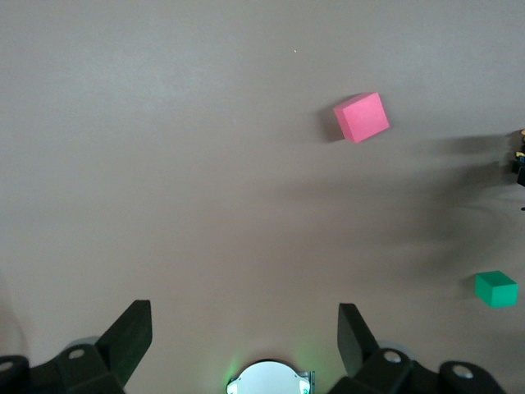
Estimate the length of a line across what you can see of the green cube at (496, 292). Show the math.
True size ≈ 7.1 cm
Opposite edges: (496, 271), (496, 306)
Size in pixels = 306 - 271 = 35 px
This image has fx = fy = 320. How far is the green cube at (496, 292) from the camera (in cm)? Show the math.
Depth = focal length × true size / size in pixels = 320 × 7.1 / 35 = 64.9 cm
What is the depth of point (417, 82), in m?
0.539
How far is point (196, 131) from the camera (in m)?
0.555
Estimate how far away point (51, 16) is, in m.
0.493
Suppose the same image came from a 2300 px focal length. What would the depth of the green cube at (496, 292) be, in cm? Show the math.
Depth = focal length × true size / size in pixels = 2300 × 7.1 / 35 = 466.6 cm
